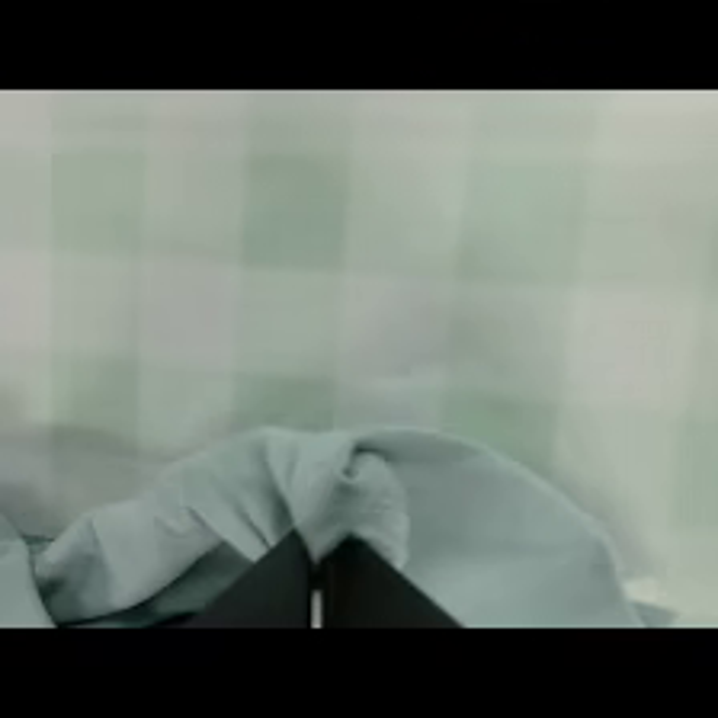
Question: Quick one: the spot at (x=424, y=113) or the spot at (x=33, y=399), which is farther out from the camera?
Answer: The spot at (x=33, y=399).

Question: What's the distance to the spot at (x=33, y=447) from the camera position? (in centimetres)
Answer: 31.2cm.

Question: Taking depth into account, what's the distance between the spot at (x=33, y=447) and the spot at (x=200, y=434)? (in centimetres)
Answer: 7.7cm.

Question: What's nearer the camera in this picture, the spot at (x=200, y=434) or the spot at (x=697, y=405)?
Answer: The spot at (x=697, y=405).

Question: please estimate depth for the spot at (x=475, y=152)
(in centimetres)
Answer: 25.1cm.

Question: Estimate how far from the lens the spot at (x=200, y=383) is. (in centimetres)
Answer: 28.9cm.

